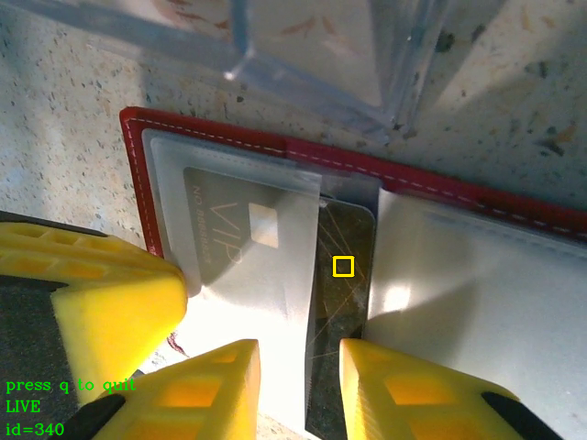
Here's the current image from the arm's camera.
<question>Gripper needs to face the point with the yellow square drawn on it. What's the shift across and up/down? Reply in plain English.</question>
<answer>You point straight at the point with the yellow square drawn on it after moving 0.4 in to the right and 1.1 in up.</answer>
